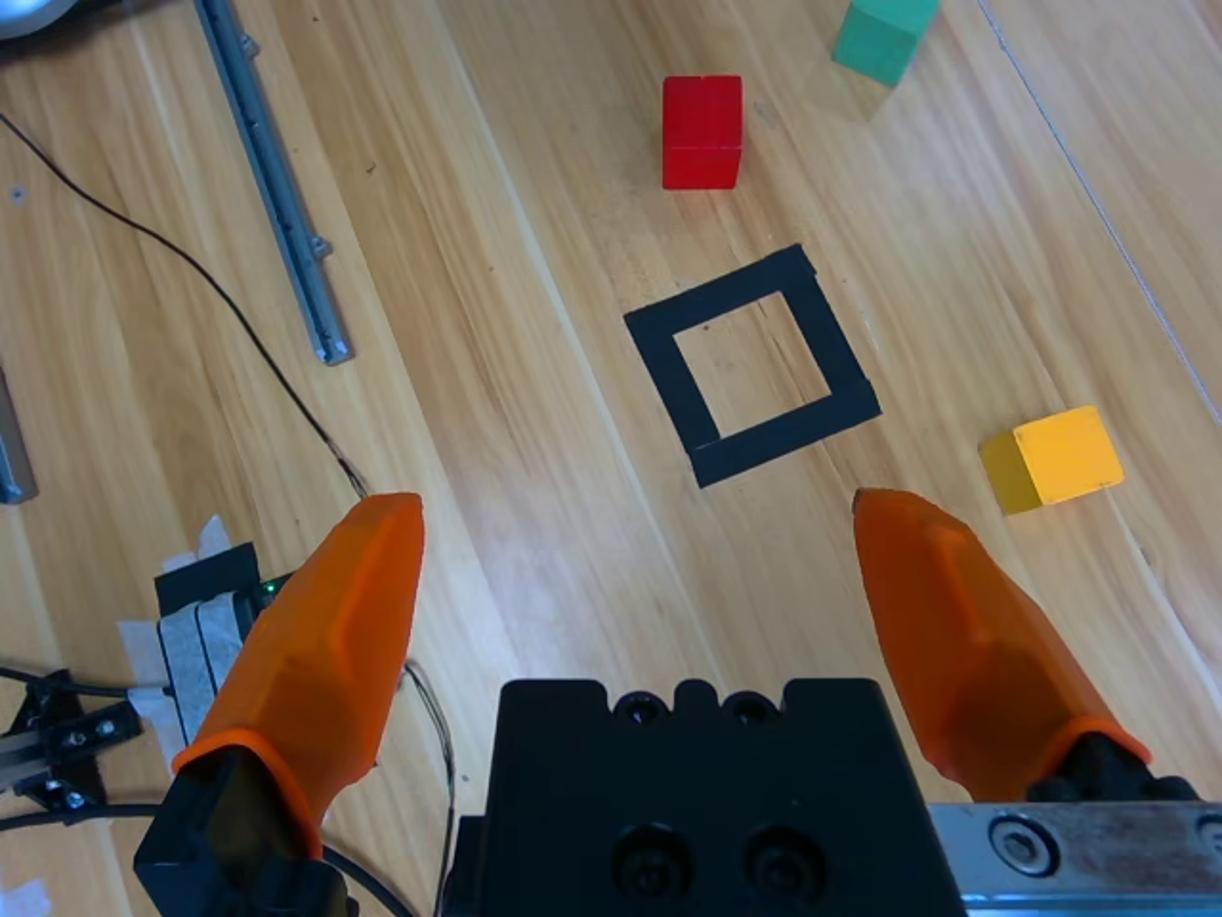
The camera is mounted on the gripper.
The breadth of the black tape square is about 100 mm.
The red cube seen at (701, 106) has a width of 40 mm.
